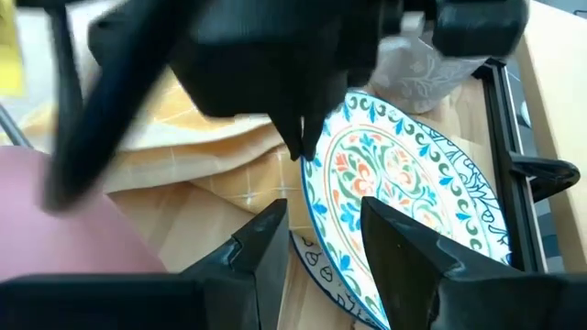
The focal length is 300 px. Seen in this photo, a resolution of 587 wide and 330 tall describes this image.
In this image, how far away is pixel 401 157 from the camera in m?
0.292

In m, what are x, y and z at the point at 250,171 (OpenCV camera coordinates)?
(-0.035, 0.006, 0.243)

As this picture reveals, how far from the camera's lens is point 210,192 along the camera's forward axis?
0.255 meters

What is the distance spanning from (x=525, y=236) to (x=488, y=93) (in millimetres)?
201

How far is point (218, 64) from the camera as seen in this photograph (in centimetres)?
7.1

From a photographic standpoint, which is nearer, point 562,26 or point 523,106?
point 523,106

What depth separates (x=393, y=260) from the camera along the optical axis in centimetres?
7.7

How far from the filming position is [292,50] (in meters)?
0.067

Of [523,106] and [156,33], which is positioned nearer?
[156,33]

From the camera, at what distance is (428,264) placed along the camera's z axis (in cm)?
6.1

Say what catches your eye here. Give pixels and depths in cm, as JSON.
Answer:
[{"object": "patterned plate", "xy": [403, 198], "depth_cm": 27.4}]

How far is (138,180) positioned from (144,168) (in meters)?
0.010

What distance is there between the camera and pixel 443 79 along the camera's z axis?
0.981 feet

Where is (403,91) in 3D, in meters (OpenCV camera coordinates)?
(0.117, -0.079, 0.321)

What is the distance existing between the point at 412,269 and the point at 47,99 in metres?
0.304

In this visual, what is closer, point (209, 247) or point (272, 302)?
point (272, 302)

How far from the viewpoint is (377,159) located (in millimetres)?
282

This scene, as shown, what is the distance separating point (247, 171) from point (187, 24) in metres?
0.182
